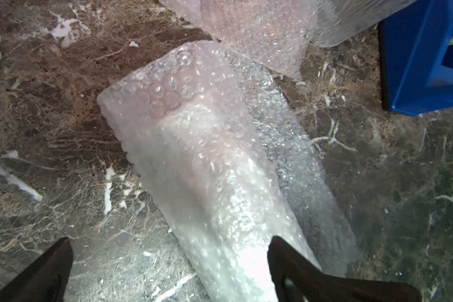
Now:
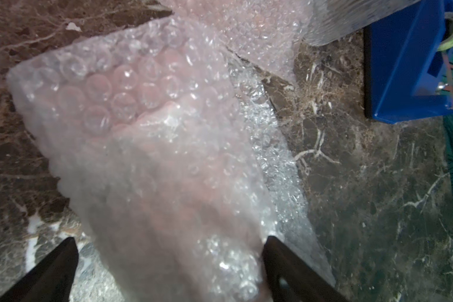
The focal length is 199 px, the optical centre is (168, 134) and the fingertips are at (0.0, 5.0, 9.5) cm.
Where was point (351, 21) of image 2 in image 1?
[354, 24]
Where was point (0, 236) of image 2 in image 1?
[90, 179]
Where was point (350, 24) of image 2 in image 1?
[353, 27]
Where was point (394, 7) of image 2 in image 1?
[390, 10]
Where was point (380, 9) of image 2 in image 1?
[378, 12]
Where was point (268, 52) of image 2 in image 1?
[278, 55]
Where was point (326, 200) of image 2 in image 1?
[342, 183]
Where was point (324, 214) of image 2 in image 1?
[341, 195]
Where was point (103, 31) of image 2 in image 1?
[152, 46]
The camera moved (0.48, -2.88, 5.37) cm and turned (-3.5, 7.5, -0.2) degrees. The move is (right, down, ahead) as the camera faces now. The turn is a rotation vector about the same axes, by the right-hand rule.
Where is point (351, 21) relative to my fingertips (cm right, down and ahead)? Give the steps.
Same point in image 1: (354, 24)
Lens distortion: small
Without the rotation = (354, 24) rotated by (3.5, -7.5, 0.2) degrees = (316, 21)
Disparity in x = 316 - 351 = -35 px
Pixels from centre = 316 - 168 = 148 px
Depth = (focal length * move right - pixels from centre * move ahead) / disparity = (199 * 0.48 - 148 * 5.37) / (-35) = (95.52 - 794.76) / (-35) = -699.24 / (-35) = 20.0 cm
Right of the camera ≈ 18.5 cm
Down from the camera ≈ -10.7 cm
Offset = (right, down, depth) - fingertips = (18.5, -10.7, 20.0) - (0.0, 5.0, 9.5) = (18.5, -15.7, 10.5) cm
Would the fingertips close on that exact spot? no
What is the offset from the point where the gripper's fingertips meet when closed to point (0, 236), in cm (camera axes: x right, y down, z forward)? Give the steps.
Same point in image 1: (90, 179)
Lens distortion: small
Without the rotation = (90, 179) rotated by (3.5, -7.5, 0.2) degrees = (59, 168)
Disparity in y = 168 - 236 = -68 px
Pixels from centre = 168 - 134 = 34 px
Depth = (focal length * move down - pixels from centre * move ahead) / disparity = (199 * (-2.88) - 34 * 5.37) / (-68) = (-573.12 - 182.58) / (-68) = -755.7 / (-68) = 11.1 cm
Right of the camera ≈ -9.4 cm
Down from the camera ≈ 5.4 cm
Offset = (right, down, depth) - fingertips = (-9.4, 5.4, 11.1) - (0.0, 5.0, 9.5) = (-9.4, 0.4, 1.6) cm
Would the fingertips close on that exact spot? no
